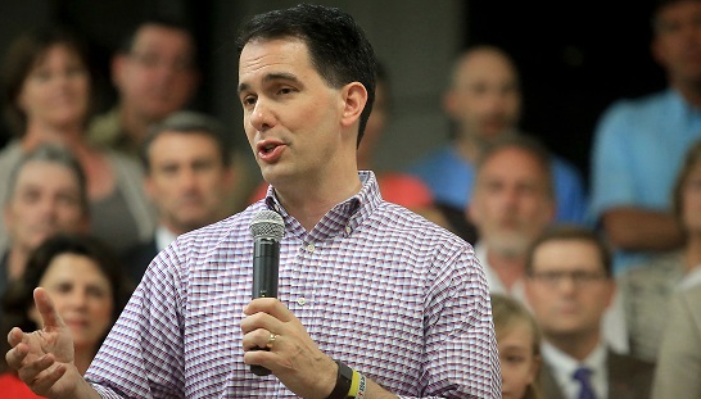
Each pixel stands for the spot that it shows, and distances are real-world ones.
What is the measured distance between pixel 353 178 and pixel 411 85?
22.6ft

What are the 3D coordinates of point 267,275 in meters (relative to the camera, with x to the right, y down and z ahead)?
(-0.13, 0.12, 4.12)

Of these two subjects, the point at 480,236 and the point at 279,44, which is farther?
the point at 480,236

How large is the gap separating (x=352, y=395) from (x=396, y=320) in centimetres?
34

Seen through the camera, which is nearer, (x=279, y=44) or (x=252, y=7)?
(x=279, y=44)

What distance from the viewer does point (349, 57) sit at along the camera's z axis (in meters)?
4.74

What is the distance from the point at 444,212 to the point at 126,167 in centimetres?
150

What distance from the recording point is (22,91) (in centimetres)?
1021

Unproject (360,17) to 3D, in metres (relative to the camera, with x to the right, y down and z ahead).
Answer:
(0.04, -0.83, 11.86)

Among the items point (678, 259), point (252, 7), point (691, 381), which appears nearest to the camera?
point (691, 381)

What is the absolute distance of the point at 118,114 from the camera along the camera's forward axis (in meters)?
10.6

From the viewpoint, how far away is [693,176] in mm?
9096

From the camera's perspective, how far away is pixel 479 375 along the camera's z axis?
4439mm

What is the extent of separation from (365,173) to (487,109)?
16.4 ft

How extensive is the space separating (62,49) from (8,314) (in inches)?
91.6

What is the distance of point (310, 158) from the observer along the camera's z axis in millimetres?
4618

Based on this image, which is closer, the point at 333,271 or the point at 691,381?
the point at 333,271

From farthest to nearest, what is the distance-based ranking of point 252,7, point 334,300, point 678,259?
point 252,7, point 678,259, point 334,300

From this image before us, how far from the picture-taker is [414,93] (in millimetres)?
11657

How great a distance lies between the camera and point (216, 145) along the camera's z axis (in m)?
9.51

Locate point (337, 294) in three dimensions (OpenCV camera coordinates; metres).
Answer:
(-0.02, 0.16, 4.53)

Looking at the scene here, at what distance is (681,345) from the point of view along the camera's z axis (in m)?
7.84

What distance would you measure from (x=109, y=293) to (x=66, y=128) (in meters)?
2.47
